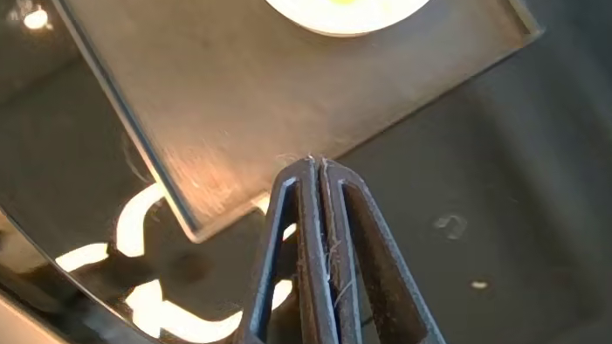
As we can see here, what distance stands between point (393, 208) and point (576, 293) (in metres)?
0.125

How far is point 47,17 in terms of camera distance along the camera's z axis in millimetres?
365

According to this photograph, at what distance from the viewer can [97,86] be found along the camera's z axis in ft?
1.187

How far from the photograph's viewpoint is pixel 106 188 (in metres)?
0.357

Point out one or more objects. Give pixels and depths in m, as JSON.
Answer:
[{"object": "tray", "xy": [201, 99], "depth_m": 0.355}]

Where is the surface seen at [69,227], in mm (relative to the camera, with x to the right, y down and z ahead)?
(-154, 36, 355)

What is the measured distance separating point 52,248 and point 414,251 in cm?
23.2

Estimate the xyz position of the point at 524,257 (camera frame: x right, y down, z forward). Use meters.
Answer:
(0.135, 0.053, 0.353)

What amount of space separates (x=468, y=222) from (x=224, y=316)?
164 mm

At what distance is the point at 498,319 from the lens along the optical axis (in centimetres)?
35.0

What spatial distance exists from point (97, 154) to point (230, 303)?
0.130 metres

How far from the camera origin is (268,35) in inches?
14.07

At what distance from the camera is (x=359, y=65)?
355 mm

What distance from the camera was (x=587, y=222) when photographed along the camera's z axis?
355 mm

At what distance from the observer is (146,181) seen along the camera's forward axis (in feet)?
1.168
